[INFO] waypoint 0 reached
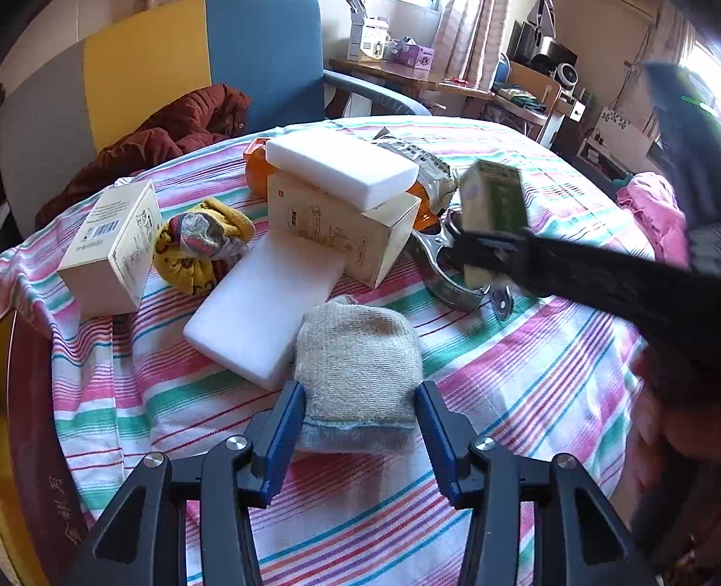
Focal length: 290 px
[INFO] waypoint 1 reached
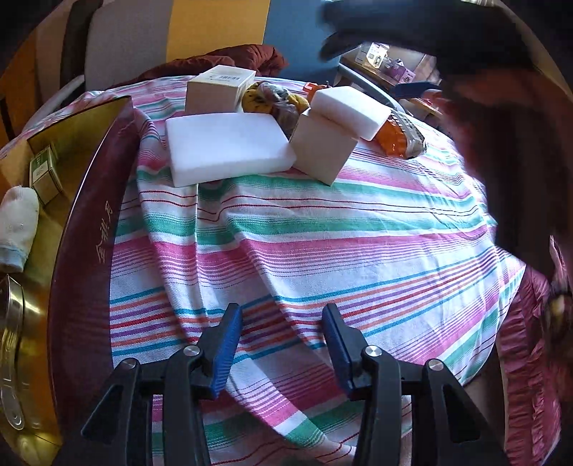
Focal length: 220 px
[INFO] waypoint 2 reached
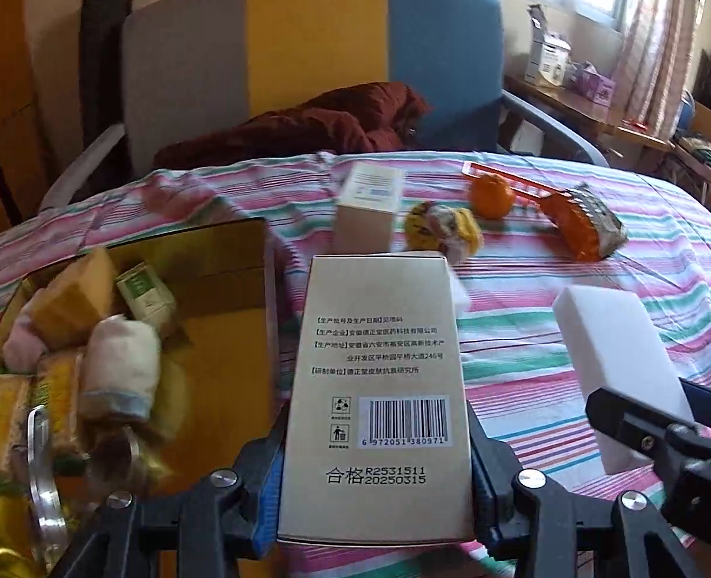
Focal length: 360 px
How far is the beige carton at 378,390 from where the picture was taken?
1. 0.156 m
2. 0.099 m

2

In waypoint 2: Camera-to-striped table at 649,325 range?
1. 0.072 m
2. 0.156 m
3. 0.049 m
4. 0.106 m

2

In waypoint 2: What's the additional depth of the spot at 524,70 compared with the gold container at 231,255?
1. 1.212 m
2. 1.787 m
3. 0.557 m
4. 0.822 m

4

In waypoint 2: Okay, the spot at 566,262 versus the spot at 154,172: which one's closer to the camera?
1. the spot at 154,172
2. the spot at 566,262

2

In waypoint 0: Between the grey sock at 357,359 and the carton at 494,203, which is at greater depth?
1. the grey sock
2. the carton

2

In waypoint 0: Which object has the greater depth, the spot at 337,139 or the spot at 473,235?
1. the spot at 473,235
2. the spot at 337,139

2

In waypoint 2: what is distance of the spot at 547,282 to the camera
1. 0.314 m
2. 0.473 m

1

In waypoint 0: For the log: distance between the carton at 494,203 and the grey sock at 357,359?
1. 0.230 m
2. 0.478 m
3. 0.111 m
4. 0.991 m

3

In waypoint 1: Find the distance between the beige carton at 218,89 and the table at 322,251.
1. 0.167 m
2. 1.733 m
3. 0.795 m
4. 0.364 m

1

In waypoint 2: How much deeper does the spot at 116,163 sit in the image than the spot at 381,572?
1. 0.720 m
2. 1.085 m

1

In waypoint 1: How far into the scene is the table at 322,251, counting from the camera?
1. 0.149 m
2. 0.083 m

1

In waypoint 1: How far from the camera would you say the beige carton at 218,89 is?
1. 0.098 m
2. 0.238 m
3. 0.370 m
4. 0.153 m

4

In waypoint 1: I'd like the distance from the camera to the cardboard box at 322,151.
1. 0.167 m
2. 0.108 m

1

